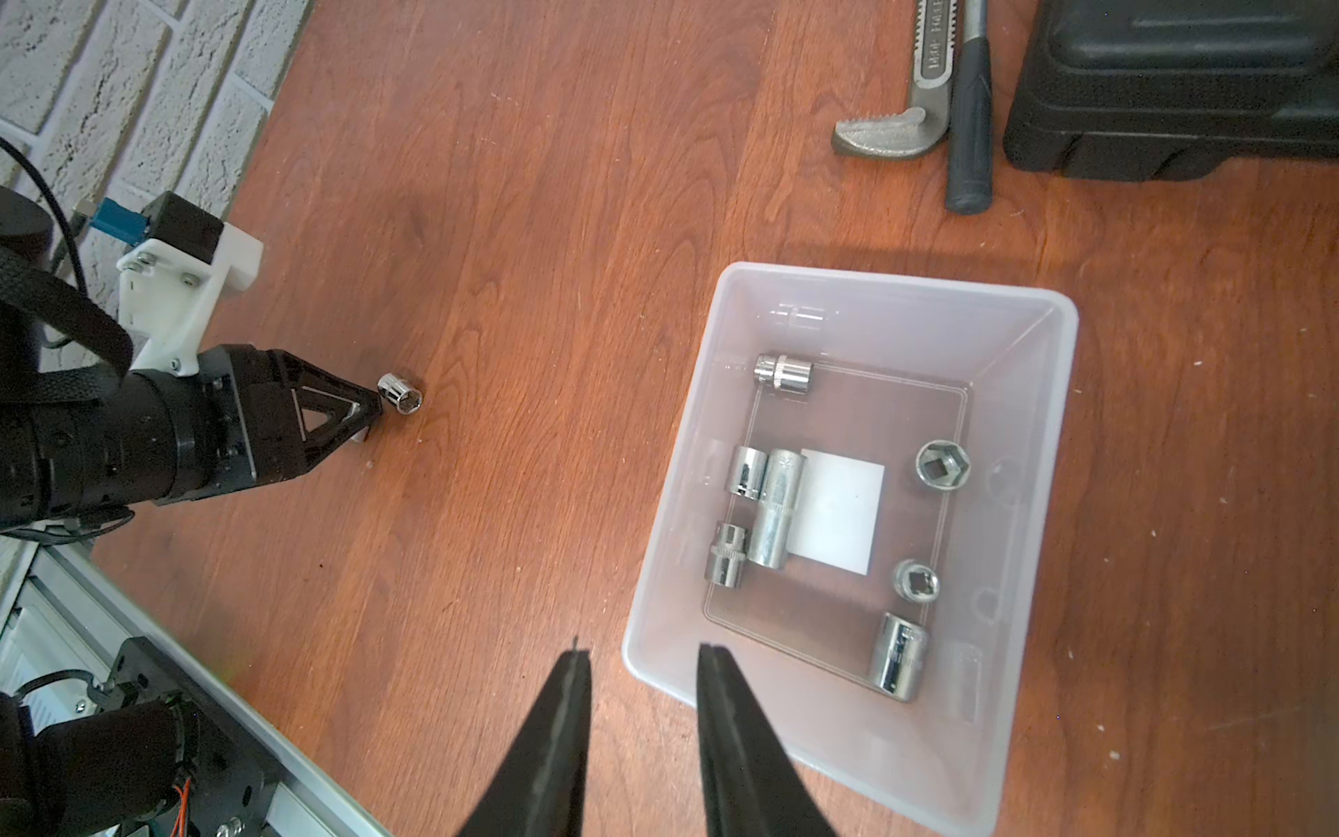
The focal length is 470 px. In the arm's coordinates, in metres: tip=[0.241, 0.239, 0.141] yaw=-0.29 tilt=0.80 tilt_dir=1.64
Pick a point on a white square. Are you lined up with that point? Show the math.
White square: at (839, 483)
Going straight down, the gripper lands at: (749, 609)
Offset right in the image ~ 0.043 m
Offset up in the image ~ 0.052 m
Image right, in the arm's axes = (cos(yaw), sin(yaw)) = (cos(-0.29), sin(-0.29)) = (0.958, -0.286)
Image up, in the arm's axes = (-sin(yaw), cos(yaw)) = (0.286, 0.958)
Move = offset right * image right + offset up * image up = 0.043 * (0.958, -0.286) + 0.052 * (0.286, 0.958) = (0.056, 0.038) m
Target = tip + move = (0.241, 0.239) + (0.056, 0.038) = (0.297, 0.277) m
Length of the move = sqrt(0.056**2 + 0.038**2) = 0.068 m
Lined up (within 0.02 m)? 0.068 >= 0.02, so no
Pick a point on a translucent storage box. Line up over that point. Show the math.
Translucent storage box: at (936, 358)
Going straight down, the gripper lands at: (749, 609)
Offset right in the image ~ 0.084 m
Offset up in the image ~ 0.095 m
Image right, in the arm's axes = (cos(yaw), sin(yaw)) = (cos(-0.29), sin(-0.29)) = (0.958, -0.286)
Image up, in the arm's axes = (-sin(yaw), cos(yaw)) = (0.286, 0.958)
Move = offset right * image right + offset up * image up = 0.084 * (0.958, -0.286) + 0.095 * (0.286, 0.958) = (0.108, 0.067) m
Target = tip + move = (0.241, 0.239) + (0.108, 0.067) = (0.349, 0.306) m
Length of the move = sqrt(0.108**2 + 0.067**2) = 0.127 m
Lined up already (within 0.02 m)? 0.127 >= 0.02, so no
